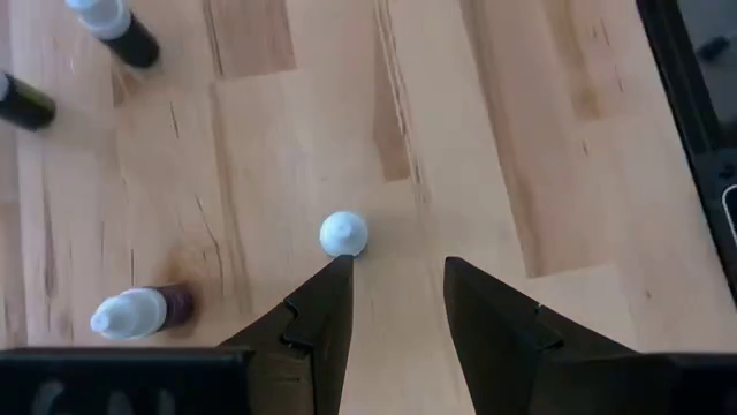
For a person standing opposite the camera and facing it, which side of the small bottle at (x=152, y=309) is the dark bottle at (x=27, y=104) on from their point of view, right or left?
right
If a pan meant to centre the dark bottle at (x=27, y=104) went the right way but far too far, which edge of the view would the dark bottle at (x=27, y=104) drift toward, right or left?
right
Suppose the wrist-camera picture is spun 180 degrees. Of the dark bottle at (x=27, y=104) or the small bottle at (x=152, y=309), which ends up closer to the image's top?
the small bottle
